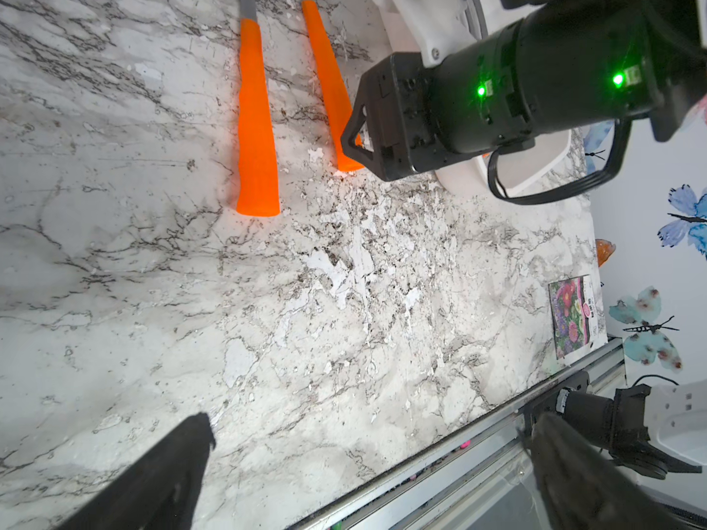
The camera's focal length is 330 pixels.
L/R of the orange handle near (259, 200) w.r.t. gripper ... Left.
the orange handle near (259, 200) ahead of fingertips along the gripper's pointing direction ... 16 centimeters.
